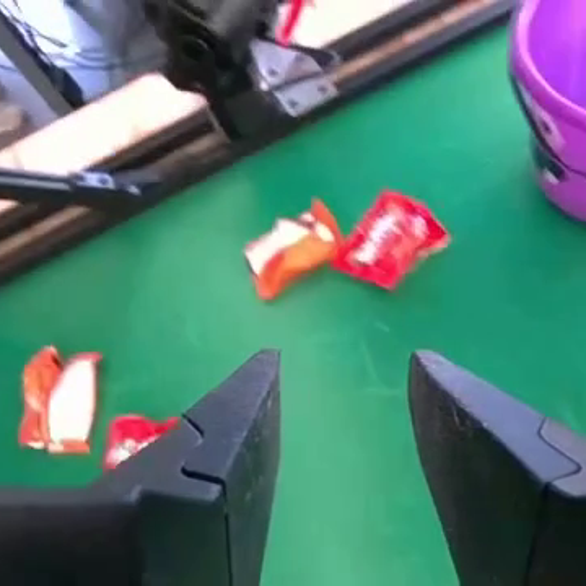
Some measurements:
The along-axis distance from the fingertips to the small red packet located at (399, 235) works out to 30.6 centimetres.
With respect to the gripper tips, the lateral displacement of the small red packet located at (399, 235) is 6.0 centimetres to the right.
